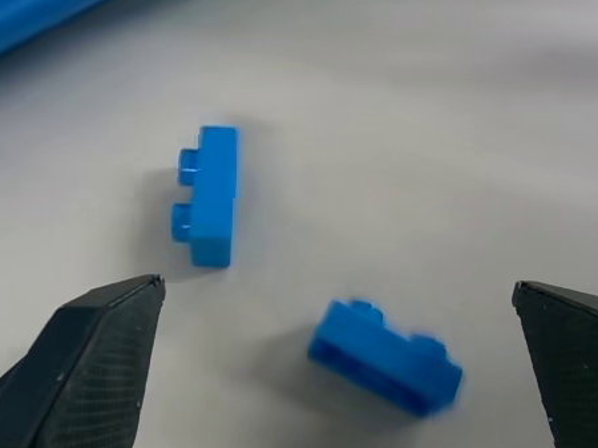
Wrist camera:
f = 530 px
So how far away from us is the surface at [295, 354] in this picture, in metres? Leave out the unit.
0.118
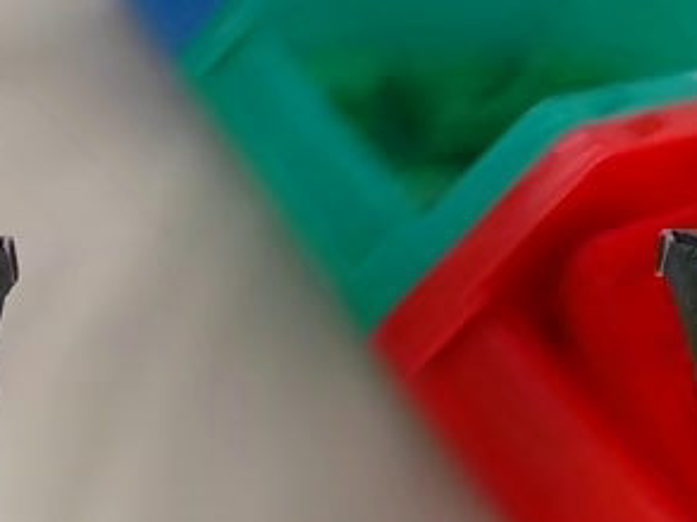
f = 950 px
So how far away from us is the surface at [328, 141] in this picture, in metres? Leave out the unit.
0.242
